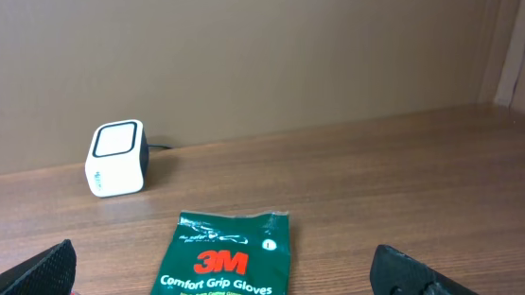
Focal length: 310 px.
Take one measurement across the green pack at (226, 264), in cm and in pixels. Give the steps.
Actual size: about 13.4 cm
Opposite edges: (161, 264), (288, 264)
Size in the image = 288 - 161 = 127 px
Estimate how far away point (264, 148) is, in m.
0.578
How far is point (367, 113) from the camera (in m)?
0.624
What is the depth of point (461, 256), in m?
0.301
